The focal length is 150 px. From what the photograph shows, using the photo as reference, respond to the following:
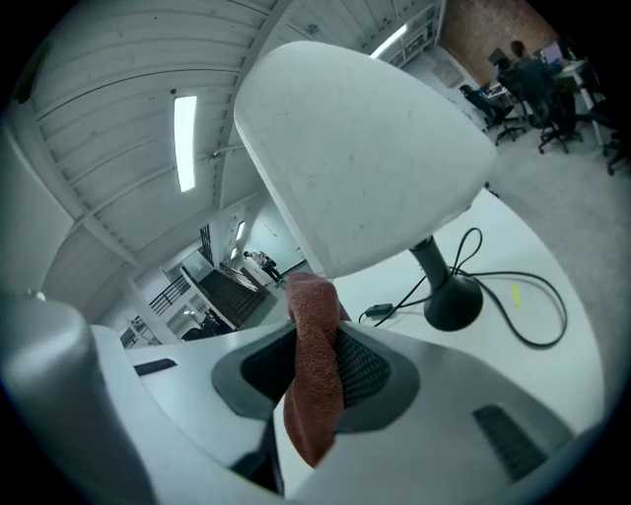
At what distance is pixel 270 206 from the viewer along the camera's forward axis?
3.883 m

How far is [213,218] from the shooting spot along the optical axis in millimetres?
2929

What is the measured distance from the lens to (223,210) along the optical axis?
119.47 inches

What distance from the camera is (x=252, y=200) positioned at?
4081 millimetres

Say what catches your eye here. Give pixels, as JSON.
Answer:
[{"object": "reddish cloth", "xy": [314, 389]}]

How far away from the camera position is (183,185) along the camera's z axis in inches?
54.38

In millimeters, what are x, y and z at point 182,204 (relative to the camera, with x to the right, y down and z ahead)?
(-2426, -783, 2096)

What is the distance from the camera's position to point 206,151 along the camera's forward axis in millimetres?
1662

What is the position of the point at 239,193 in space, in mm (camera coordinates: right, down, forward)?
(-1934, -1346, 3334)

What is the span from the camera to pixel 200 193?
7.519 feet

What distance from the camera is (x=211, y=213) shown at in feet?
9.308
